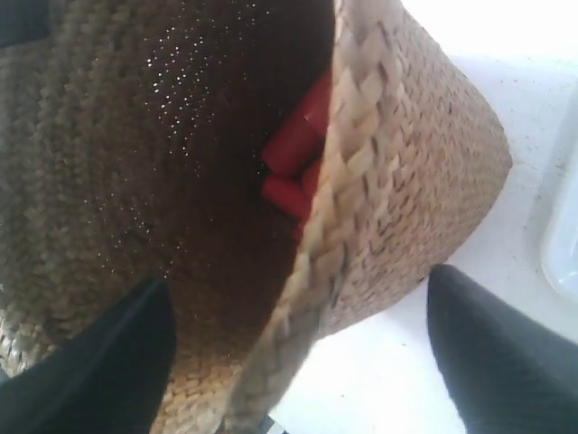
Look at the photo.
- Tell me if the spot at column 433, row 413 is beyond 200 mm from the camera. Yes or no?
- yes
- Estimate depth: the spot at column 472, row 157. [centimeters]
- 22.3 cm
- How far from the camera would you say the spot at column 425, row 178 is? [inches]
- 6.7 in
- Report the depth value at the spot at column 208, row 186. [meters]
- 0.341 m
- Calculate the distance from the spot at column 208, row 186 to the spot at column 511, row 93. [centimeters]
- 23.2 cm
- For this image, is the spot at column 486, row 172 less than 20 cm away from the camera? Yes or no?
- no
